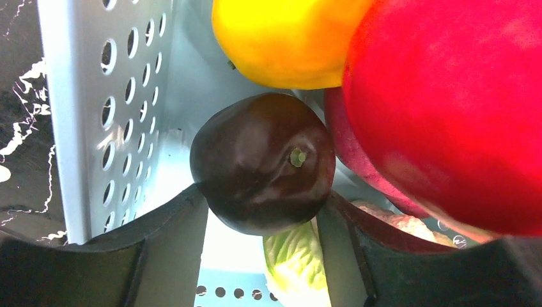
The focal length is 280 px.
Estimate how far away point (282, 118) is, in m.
0.11
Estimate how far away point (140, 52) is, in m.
0.09
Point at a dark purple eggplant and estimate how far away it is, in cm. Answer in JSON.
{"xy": [262, 153], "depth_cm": 10.5}
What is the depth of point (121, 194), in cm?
10.2
